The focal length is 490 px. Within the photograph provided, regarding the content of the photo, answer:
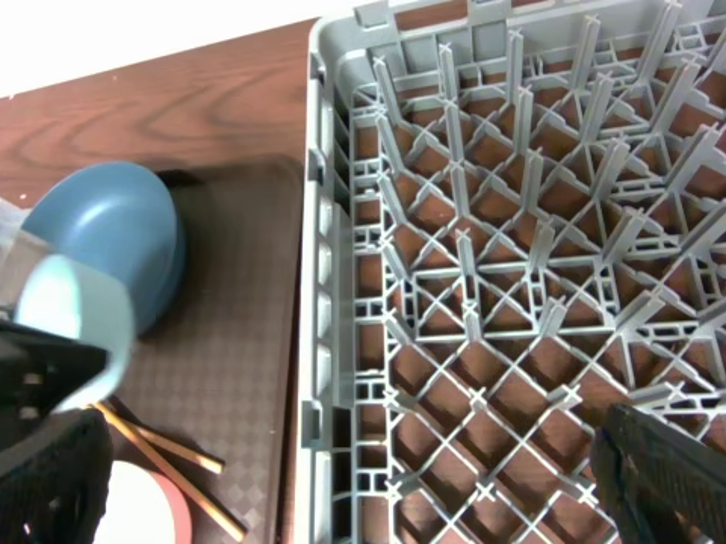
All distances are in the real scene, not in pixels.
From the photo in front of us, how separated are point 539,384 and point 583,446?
0.05 metres

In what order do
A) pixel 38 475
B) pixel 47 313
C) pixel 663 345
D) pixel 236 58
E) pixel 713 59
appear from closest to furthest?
pixel 38 475 → pixel 47 313 → pixel 663 345 → pixel 713 59 → pixel 236 58

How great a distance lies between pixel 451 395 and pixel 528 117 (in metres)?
0.22

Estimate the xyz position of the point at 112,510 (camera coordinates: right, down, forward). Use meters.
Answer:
(-0.208, 0.198, 0.399)

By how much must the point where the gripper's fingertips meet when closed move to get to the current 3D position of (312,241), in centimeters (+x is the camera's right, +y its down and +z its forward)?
(-3.3, -5.7, 25.6)

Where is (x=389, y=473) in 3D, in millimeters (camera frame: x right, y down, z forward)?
(19, 150, 365)

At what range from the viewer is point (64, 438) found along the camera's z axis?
7.9cm

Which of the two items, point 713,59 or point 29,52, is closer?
point 713,59

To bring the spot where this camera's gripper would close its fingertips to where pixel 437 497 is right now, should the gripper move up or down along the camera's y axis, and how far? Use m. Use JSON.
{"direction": "down", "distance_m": 0.131}

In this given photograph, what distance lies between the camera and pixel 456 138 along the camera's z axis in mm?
404

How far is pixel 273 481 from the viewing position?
39.8 cm

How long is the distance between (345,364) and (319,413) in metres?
0.06

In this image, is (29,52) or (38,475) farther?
(29,52)

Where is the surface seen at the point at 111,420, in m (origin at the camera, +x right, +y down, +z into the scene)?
(-0.234, 0.139, 0.446)

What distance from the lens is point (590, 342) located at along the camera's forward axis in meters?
0.37

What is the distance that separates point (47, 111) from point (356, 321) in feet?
1.72

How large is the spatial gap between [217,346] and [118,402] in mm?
112

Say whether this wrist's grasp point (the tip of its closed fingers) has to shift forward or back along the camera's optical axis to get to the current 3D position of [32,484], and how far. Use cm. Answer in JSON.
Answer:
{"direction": "back", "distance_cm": 2.4}

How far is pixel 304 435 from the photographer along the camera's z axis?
30.8 cm

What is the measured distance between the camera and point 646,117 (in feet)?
1.34

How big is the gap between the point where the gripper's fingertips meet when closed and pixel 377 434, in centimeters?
30.6

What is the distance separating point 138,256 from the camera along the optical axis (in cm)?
50.4

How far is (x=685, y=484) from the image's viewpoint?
0.07 metres

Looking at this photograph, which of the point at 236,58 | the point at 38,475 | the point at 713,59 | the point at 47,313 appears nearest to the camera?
the point at 38,475

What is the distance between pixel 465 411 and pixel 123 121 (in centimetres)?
51.0

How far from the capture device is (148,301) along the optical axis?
48.2 centimetres
